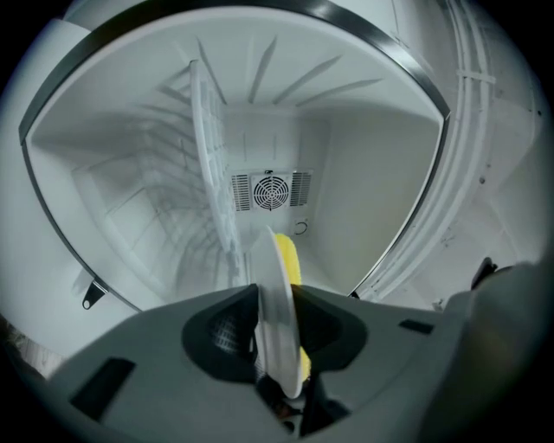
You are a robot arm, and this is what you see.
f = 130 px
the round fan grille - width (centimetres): 7.7
